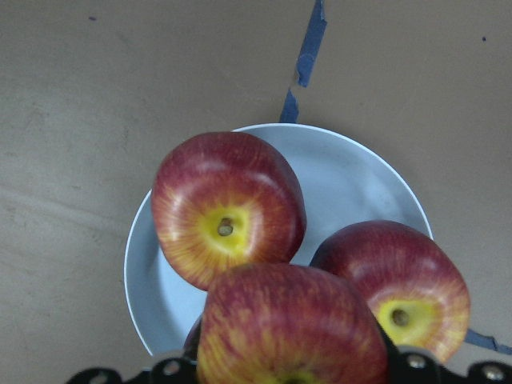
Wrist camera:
Before approaching the plate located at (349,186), how far must I move horizontally and vertically to be lined up, in centimetres?
Answer: The move is 4.3 centimetres right and 5.5 centimetres up.
to reach the dark apple located at (228,210) the gripper should move how much each direction in its frame
Measure in centimetres.
Answer: Estimate: 2.5 centimetres left, 5.0 centimetres up and 0.5 centimetres forward.
In gripper-forward terms, how far away is the plate from the tips, in centimetres?
Answer: That'd be 7.0 centimetres.
